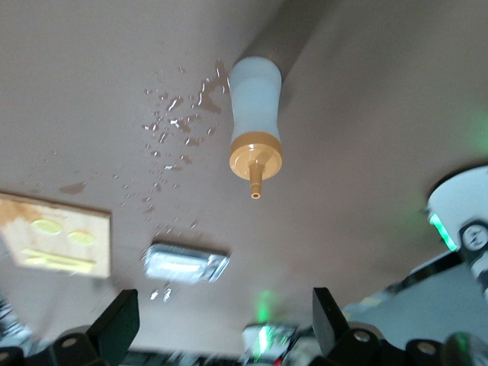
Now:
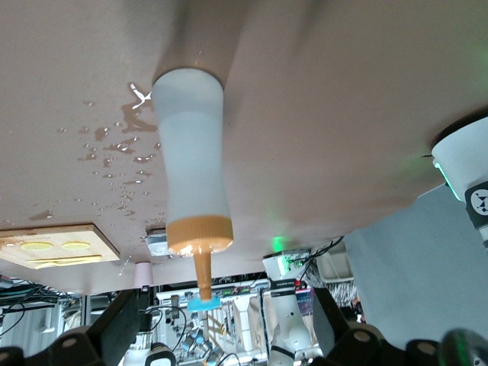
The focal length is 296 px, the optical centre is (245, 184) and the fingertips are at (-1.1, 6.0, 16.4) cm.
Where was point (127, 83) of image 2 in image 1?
[216, 60]
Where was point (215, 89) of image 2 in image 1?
[278, 77]
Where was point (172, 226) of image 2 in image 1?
[237, 139]
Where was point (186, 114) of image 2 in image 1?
[259, 79]
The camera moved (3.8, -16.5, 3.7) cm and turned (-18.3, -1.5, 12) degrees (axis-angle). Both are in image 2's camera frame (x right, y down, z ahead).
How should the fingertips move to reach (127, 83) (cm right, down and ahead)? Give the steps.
Same point in image 1: (216, 60)
Lens distortion: small
Without the rotation = (216, 60) rotated by (18.3, 1.5, -12) degrees = (177, -61)
Disparity in y = -61 - 83 = -144 px
Pixels from centre = -61 - 184 = -245 px
Depth = (focal length * move down - pixels from centre * move ahead) / disparity = (296 * (-16.5) - (-245) * 3.7) / (-144) = (-4884 - (-906.5)) / (-144) = -3977.5 / (-144) = 27.6 cm
Right of the camera = (x - centre x) * depth / focal length = (127 - 245) * 27.6 / 296 = -11.0 cm
Down from the camera = (y - centre y) * depth / focal length = (83 - 184) * 27.6 / 296 = -9.4 cm
Offset = (right, down, depth) - fingertips = (-11.0, -9.4, 27.6) - (-1.1, 6.0, 16.4) = (-9.9, -15.4, 11.2) cm
Would the fingertips close on that exact spot? no
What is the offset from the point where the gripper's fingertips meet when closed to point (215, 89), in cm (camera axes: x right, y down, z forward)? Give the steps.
Same point in image 1: (278, 77)
Lens distortion: small
Without the rotation = (278, 77) rotated by (18.3, 1.5, -12) degrees = (254, -55)
Disparity in y = -55 - 89 = -144 px
Pixels from centre = -55 - 184 = -239 px
Depth = (focal length * move down - pixels from centre * move ahead) / disparity = (296 * (-16.5) - (-239) * 3.7) / (-144) = (-4884 - (-884.3)) / (-144) = -3999.7 / (-144) = 27.8 cm
Right of the camera = (x - centre x) * depth / focal length = (215 - 245) * 27.8 / 296 = -2.8 cm
Down from the camera = (y - centre y) * depth / focal length = (89 - 184) * 27.8 / 296 = -8.9 cm
Offset = (right, down, depth) - fingertips = (-2.8, -8.9, 27.8) - (-1.1, 6.0, 16.4) = (-1.7, -14.9, 11.4) cm
Would the fingertips close on that exact spot? no
